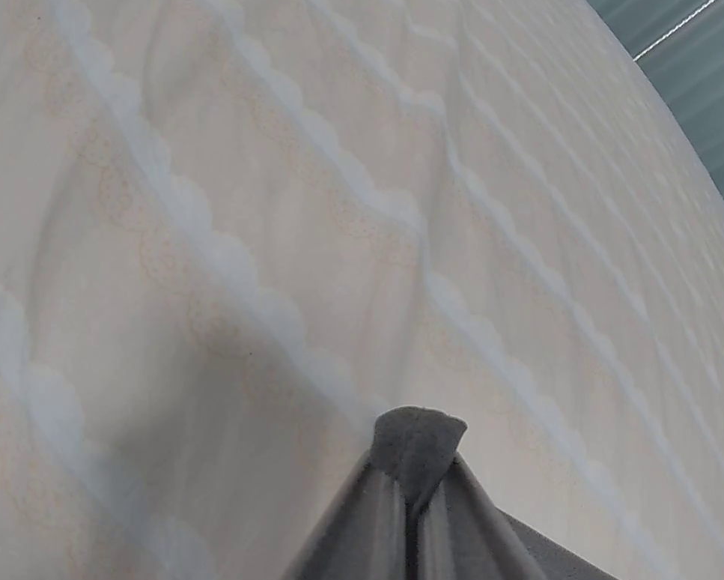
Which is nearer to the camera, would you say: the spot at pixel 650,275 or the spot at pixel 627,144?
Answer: the spot at pixel 650,275
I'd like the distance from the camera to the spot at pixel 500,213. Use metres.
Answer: about 0.227 m
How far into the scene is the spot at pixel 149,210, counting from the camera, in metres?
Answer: about 0.135 m
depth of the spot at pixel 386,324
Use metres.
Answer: about 0.163 m
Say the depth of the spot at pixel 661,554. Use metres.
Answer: about 0.201 m
